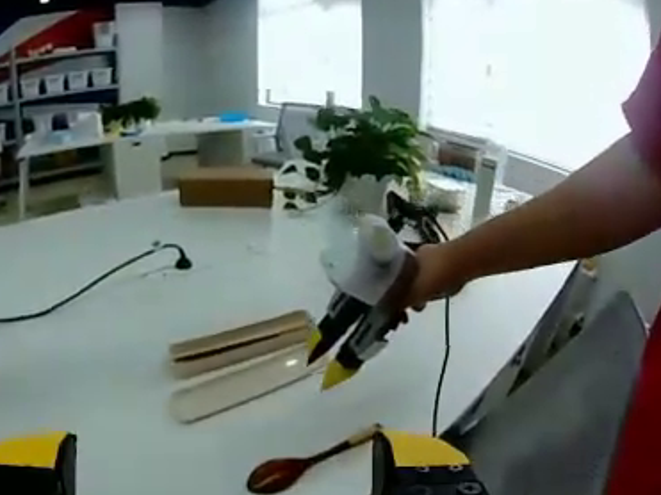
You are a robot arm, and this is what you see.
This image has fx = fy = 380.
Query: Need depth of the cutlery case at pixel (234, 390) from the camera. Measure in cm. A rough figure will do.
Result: about 46 centimetres
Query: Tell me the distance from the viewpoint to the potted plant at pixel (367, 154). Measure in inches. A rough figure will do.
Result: about 45 inches
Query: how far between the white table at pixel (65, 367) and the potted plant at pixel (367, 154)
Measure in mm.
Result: about 991 millimetres
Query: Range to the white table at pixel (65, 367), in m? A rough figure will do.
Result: about 0.43 metres
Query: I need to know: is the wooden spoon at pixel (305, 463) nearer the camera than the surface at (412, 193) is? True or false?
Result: true
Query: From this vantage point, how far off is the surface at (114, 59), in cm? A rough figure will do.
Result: about 470 centimetres
